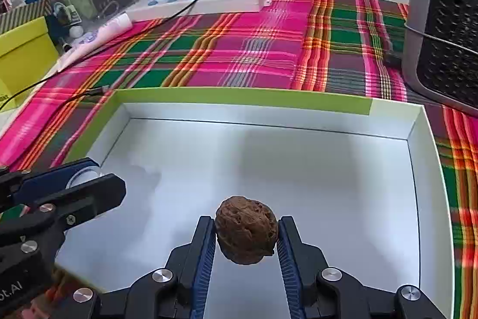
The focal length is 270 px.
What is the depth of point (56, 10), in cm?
42.3
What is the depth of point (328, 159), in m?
0.172
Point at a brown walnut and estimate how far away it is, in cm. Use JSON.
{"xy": [246, 235], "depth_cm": 10.6}
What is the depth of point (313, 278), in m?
0.078
